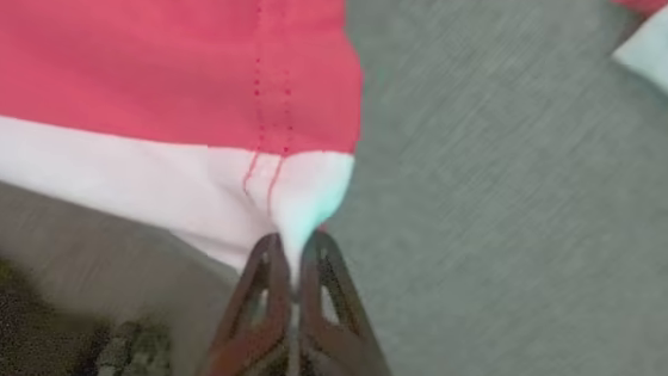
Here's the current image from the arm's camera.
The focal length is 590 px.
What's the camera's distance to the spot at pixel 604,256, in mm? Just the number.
200
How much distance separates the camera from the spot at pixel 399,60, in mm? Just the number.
175
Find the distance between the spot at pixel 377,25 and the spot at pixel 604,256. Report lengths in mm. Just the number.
106
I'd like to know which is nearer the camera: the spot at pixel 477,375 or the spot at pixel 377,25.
spot at pixel 377,25
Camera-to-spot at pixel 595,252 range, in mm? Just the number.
199
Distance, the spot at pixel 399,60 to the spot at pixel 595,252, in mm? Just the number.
91
